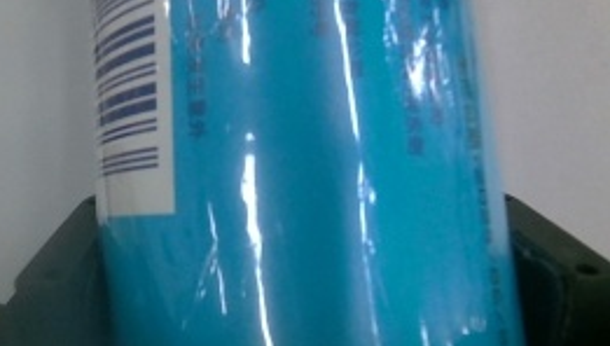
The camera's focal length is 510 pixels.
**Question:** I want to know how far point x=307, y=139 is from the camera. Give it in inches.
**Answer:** 2.5

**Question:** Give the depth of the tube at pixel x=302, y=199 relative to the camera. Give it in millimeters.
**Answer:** 62

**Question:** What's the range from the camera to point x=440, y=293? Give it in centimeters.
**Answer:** 6.5

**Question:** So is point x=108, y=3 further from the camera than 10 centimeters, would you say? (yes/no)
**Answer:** No

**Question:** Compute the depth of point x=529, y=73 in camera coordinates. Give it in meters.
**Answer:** 0.216

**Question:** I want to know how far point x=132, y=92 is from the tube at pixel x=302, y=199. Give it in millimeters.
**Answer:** 29

